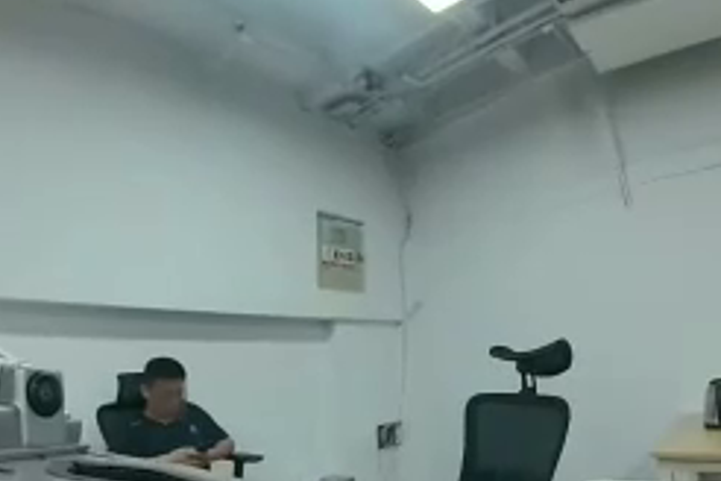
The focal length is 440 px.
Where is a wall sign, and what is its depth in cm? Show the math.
Pixel: (344, 250)
Opposite edges: (341, 218), (341, 291)
Apparent size = 291 − 218 = 73 px
True size ≈ 57.6 cm
Depth = focal length × true size ÷ apparent size = 440 × 57.6 ÷ 73 = 347.2 cm
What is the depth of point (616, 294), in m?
2.622
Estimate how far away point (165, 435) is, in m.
1.932
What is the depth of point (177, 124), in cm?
241.1
